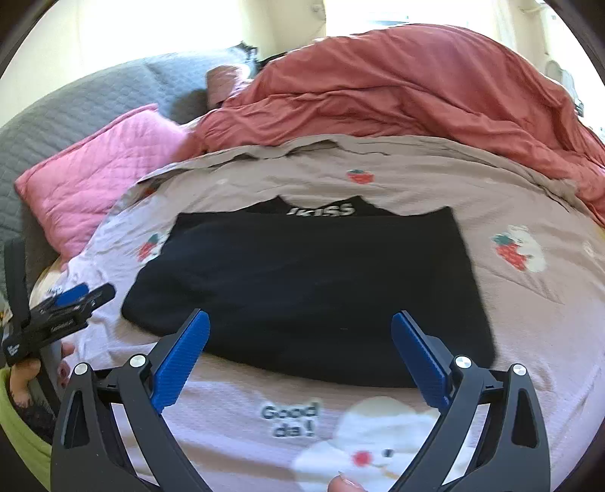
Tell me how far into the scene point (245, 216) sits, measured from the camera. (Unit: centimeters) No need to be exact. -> That's 33 centimeters.
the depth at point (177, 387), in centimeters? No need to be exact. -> Somewhere near 7 centimeters.
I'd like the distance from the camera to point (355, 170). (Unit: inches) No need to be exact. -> Around 17 inches.
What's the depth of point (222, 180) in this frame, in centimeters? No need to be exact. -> It's roughly 51 centimeters from the lens.
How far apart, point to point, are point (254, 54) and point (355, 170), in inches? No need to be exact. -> Straight line: 70 inches.
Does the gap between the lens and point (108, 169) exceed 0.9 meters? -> No
